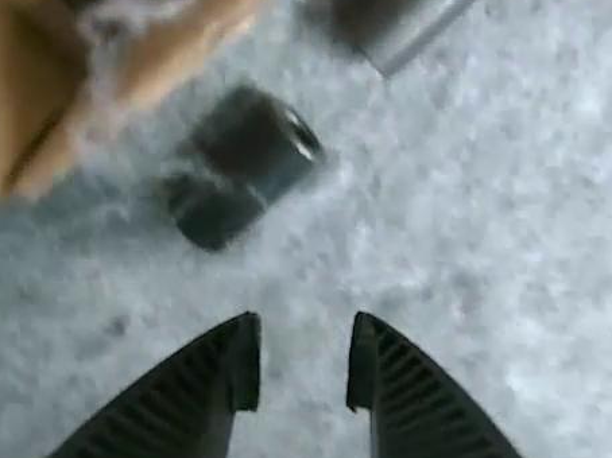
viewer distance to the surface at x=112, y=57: 9.0 cm.
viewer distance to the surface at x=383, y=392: 10.4 cm.
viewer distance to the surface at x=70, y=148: 8.9 cm.
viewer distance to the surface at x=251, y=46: 13.5 cm.
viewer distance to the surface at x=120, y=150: 14.6 cm.
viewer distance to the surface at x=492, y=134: 14.7 cm.
